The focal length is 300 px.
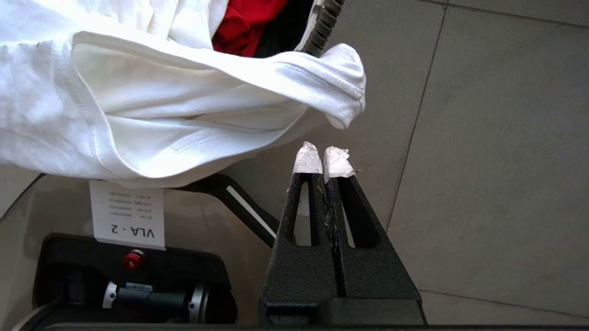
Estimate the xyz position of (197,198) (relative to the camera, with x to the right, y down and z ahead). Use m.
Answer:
(-0.134, 0.044, 0.401)

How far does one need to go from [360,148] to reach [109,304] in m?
0.545

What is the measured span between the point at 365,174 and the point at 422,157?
12.4 centimetres

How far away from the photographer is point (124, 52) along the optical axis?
0.672 feet

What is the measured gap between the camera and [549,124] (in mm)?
594

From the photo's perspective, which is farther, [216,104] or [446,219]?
[446,219]

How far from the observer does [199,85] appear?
220mm

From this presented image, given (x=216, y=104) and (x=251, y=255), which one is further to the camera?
(x=251, y=255)

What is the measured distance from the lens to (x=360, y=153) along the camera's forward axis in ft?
2.086

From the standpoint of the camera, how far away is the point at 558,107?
1.918 ft

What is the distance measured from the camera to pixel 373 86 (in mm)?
597

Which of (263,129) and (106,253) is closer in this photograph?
(263,129)

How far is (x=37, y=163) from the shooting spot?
9.99 inches

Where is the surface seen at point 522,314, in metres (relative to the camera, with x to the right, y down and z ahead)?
(0.539, 0.354, 0.707)

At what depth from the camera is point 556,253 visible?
66.5 centimetres

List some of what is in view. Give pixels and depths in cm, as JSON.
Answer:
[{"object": "garment", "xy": [322, 78], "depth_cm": 20.4}]

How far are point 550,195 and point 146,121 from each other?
2.549 ft

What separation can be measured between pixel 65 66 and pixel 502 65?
67.7cm
